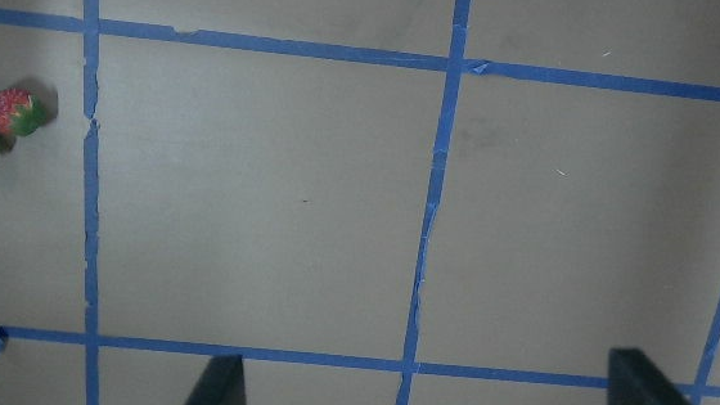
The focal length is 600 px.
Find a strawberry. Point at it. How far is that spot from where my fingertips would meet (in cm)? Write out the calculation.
Where the fingertips would meet: at (422, 366), depth: about 16.0 cm
Strawberry: at (17, 111), depth: about 38.0 cm
Ahead = object depth - fingertip depth = 38.0 - 16.0 = 22.0 cm
Right of the fingertips: about -24.2 cm
Down from the fingertips: about -8.4 cm
Straight-line distance = sqrt(ahead^2 + right^2 + down^2) = sqrt(22.0^2 + (-24.2)^2 + (-8.4)^2) = 33.8 cm
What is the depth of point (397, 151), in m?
0.420
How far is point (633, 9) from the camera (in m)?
0.399
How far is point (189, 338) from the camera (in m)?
0.454
